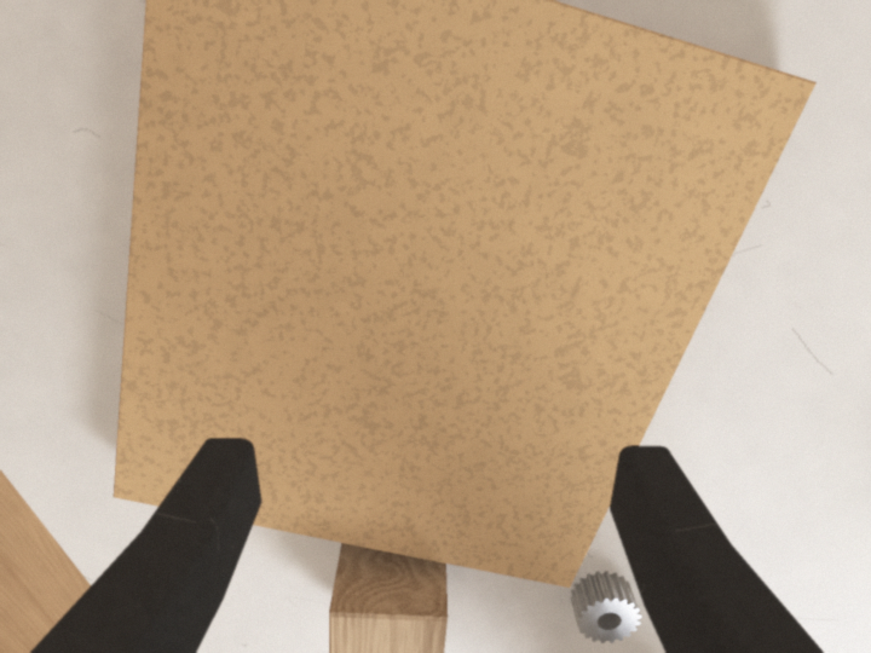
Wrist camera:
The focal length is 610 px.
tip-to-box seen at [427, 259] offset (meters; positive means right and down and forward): [0.00, 0.00, 0.12]
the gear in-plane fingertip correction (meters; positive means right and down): [0.08, 0.18]
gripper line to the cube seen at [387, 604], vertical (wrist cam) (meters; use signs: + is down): 0.15
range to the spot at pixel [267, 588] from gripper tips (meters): 0.25
